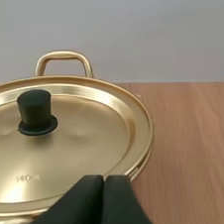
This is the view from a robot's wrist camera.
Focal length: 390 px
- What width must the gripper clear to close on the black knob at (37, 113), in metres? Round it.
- Best guess: 0.02 metres.
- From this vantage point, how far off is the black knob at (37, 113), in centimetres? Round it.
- 26 centimetres, roughly.
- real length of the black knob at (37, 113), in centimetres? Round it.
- I'd say 3 centimetres.
